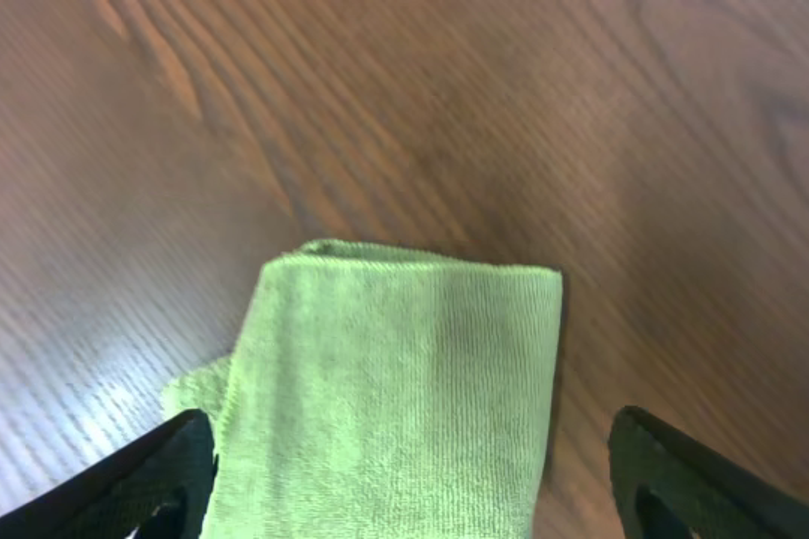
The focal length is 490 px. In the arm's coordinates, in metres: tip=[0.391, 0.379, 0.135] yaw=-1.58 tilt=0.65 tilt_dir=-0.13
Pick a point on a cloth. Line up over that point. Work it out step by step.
Cloth: at (373, 399)
Going straight down, the gripper lands at: (378, 404)
Gap right in the picture ≈ -0.002 m
Gap up in the picture ≈ 0.002 m
Picture right, in the arm's axes = (cos(yaw), sin(yaw)) = (cos(-1.58), sin(-1.58)) = (-0.009, -1.000)
Picture up, in the arm's axes = (-sin(yaw), cos(yaw)) = (1.000, -0.009)
Move = gap right · picture right + gap up · picture up = -0.002 · (-0.009, -1.000) + 0.002 · (1.000, -0.009) = (0.002, 0.002) m
Goal = tip + move = (0.391, 0.379) + (0.002, 0.002) = (0.393, 0.381) m
Length of the move = √(0.002² + 0.002²) = 0.003 m
Lined up before moving (within 0.02 m)? 0.003 < 0.02, so yes
